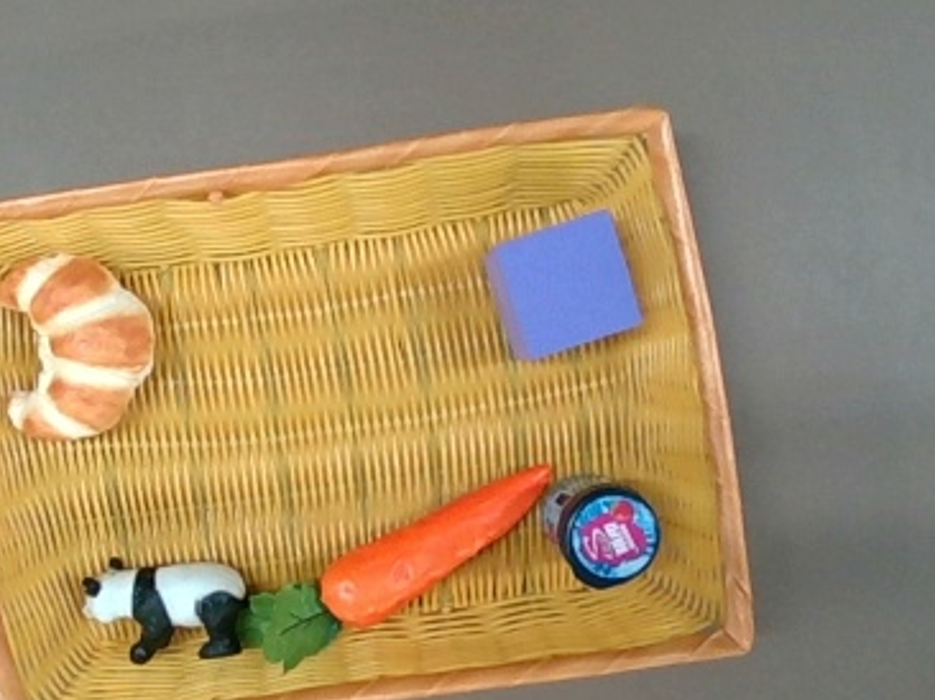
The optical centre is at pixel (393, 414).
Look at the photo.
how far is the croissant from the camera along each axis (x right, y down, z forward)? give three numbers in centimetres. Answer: (-15.5, -4.6, 51.1)
